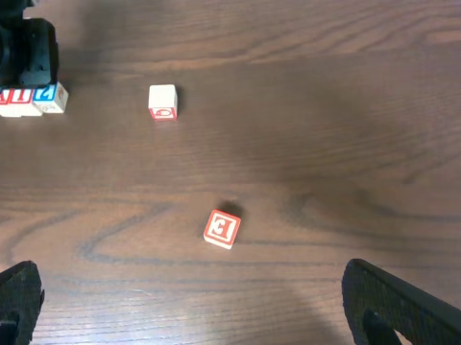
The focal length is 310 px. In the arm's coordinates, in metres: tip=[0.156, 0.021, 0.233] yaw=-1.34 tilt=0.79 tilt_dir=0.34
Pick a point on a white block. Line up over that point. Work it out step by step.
White block: at (50, 97)
Spot straight below the gripper: (214, 287)
Error right in the image ≈ -0.194 m
Error up in the image ≈ 0.219 m
Image right, in the arm's axes = (cos(yaw), sin(yaw)) = (cos(-1.34), sin(-1.34)) = (0.229, -0.973)
Image up, in the arm's axes = (-sin(yaw), cos(yaw)) = (0.973, 0.229)
Move = error right × image right + error up × image up = -0.194 × (0.229, -0.973) + 0.219 × (0.973, 0.229) = (0.169, 0.239) m
New position = tip + move = (0.156, 0.021) + (0.169, 0.239) = (0.325, 0.260) m
Distance to move = √(0.169² + 0.239²) = 0.293 m
Already lined up (within 0.02 m)? 0.293 ≥ 0.02, so no
